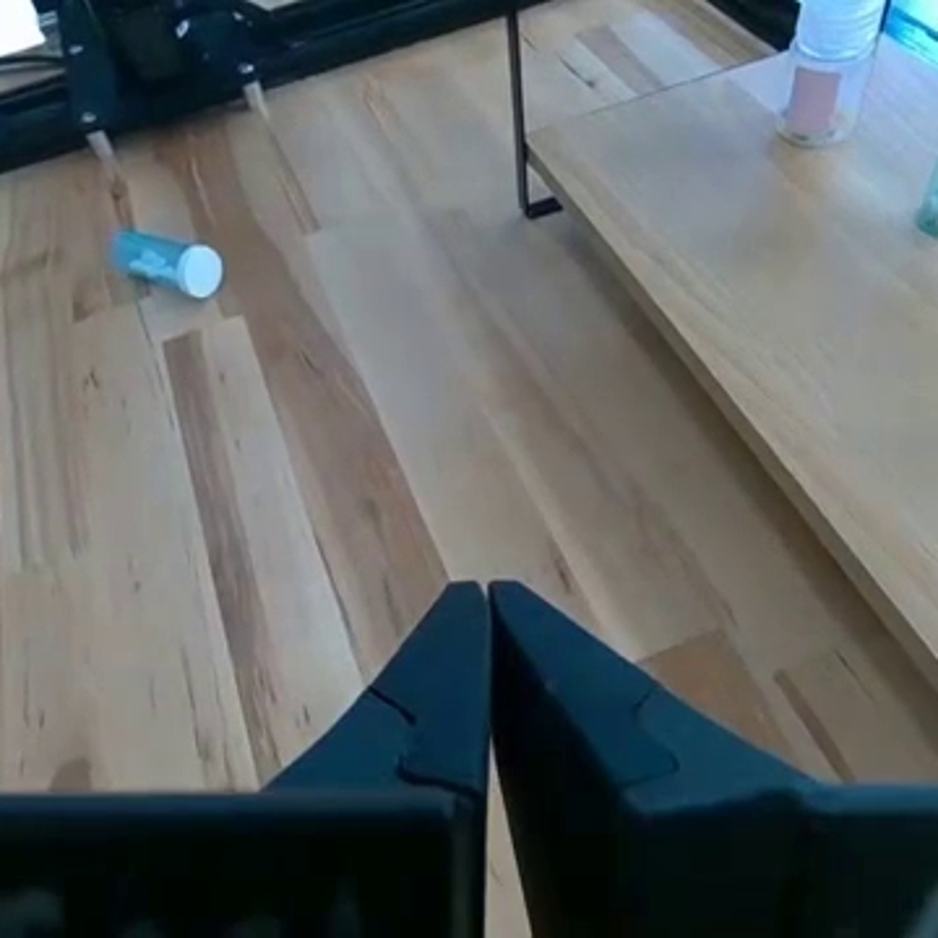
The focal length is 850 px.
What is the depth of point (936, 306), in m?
0.316
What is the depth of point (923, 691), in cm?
27.7
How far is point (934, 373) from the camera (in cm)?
29.8
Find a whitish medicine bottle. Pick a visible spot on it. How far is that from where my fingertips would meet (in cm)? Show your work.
Where the fingertips would meet: pixel (496, 613), depth ≈ 10.9 cm
Whitish medicine bottle: pixel (829, 126), depth ≈ 37.2 cm
Forward = object depth − fingertip depth = 37.2 − 10.9 = 26.3 cm
Right of the fingertips ≈ 17.4 cm
Down from the fingertips ≈ -17.1 cm
Total distance = √(forward² + right² + down²) = √(26.3² + 17.4² + (-17.1)²) = 35.9 cm
